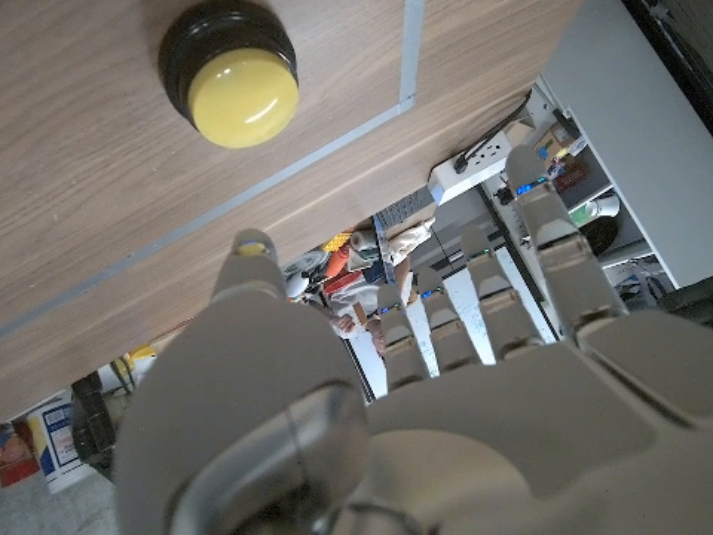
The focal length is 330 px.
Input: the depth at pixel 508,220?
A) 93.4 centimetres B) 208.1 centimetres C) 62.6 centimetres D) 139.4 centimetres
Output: B
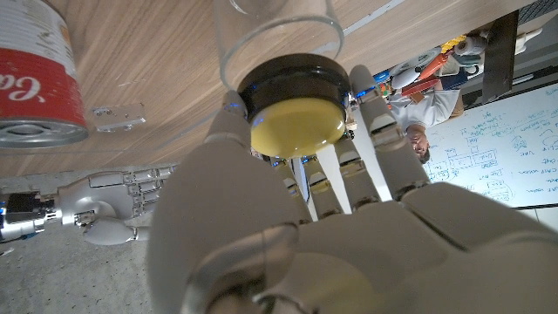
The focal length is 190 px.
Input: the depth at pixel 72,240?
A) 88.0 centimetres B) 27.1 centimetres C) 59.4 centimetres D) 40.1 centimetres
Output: C
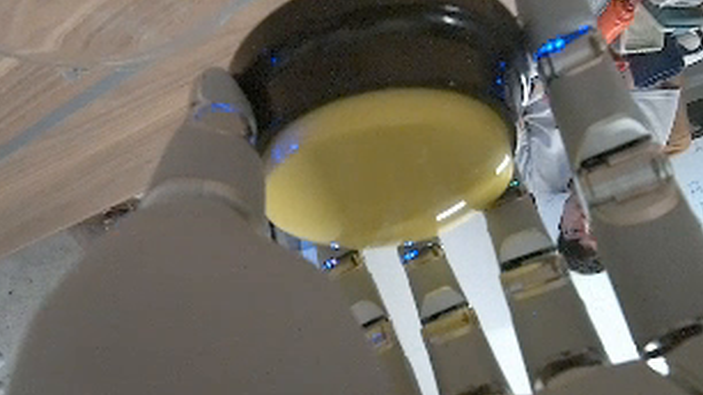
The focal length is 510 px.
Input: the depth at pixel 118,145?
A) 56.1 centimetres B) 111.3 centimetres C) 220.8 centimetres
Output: A
